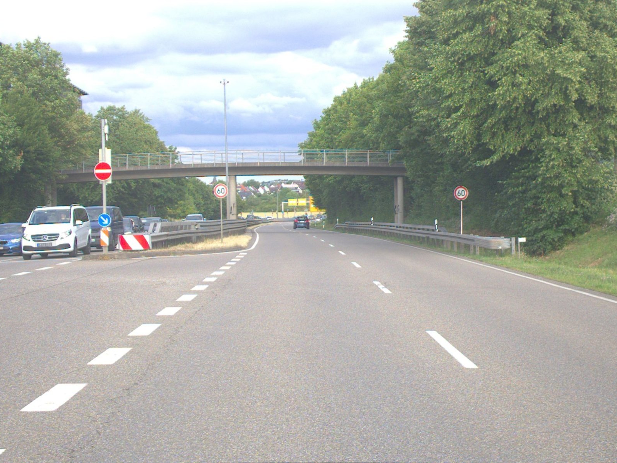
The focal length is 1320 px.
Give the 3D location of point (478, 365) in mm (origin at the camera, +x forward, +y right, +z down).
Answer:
(13156, 1694, 1329)

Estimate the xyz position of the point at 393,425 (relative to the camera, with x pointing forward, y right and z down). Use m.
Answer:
(9.39, 0.61, 1.37)

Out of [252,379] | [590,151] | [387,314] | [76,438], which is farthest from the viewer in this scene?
[590,151]

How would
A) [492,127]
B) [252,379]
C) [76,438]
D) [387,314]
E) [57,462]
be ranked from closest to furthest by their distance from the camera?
1. [57,462]
2. [76,438]
3. [252,379]
4. [387,314]
5. [492,127]

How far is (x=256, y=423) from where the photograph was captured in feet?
31.4

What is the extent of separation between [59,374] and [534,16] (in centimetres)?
3694

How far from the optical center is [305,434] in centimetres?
893

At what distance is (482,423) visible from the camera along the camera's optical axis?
953 cm

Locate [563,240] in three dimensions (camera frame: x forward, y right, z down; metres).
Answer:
(47.55, 9.17, 0.31)

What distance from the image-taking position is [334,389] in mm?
11285

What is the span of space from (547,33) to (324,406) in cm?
3817

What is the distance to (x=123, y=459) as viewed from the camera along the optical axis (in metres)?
8.05

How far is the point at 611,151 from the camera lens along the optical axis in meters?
49.0

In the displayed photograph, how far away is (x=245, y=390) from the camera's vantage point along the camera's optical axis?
11.2m

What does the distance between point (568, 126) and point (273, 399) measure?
37.5m

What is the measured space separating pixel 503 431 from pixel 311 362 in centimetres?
434

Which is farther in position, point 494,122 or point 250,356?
point 494,122

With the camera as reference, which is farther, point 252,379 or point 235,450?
point 252,379

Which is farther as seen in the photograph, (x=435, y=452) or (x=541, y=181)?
(x=541, y=181)

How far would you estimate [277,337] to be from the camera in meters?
16.0

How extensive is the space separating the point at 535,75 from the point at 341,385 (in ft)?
126

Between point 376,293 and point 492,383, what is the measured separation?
12.5 meters

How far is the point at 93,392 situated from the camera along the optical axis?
36.3ft
